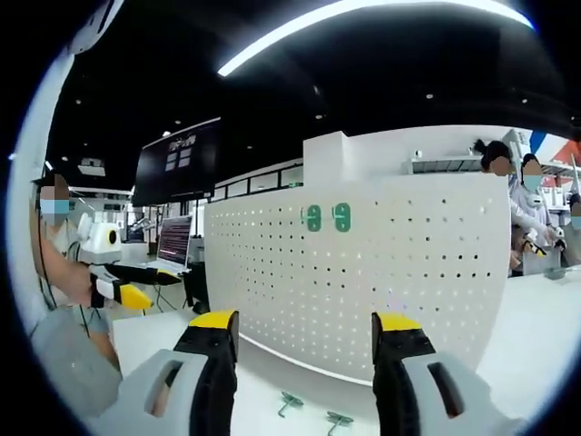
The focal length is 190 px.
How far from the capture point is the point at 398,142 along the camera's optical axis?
241.3cm

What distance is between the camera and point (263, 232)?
0.391 meters

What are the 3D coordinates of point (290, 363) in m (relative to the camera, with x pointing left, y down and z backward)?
(0.025, 0.307, -0.338)

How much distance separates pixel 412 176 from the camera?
23.6 cm

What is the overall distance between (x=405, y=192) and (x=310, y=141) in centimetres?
311.5

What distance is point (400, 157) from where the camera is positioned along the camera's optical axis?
7.895ft

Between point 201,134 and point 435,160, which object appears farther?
point 435,160

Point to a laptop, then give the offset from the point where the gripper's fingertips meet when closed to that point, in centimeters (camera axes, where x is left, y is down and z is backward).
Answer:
[169,245], offset (66.6, 5.6, -65.7)

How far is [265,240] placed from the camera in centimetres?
38.8

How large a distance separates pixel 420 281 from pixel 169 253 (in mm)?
983

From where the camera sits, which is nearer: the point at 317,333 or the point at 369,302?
the point at 369,302

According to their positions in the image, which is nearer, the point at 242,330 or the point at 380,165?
the point at 242,330

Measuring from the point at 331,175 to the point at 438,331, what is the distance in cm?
275.7

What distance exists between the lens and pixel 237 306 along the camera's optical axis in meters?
0.447

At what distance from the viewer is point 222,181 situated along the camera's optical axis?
5.238 m

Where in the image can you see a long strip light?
[361,5]

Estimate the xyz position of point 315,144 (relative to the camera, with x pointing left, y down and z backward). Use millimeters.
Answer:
(-230, -1294, -2987)

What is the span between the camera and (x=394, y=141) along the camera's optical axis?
2.450 meters

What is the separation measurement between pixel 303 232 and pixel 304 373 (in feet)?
0.954
